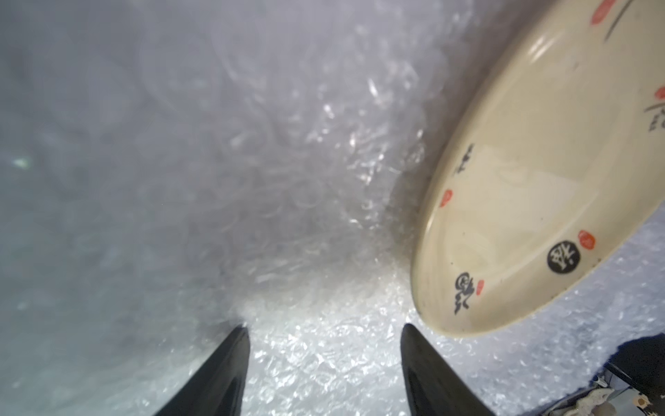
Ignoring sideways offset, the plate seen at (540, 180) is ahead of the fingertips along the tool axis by 33 mm.
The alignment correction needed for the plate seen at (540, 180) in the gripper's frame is 93 mm right and 51 mm up.
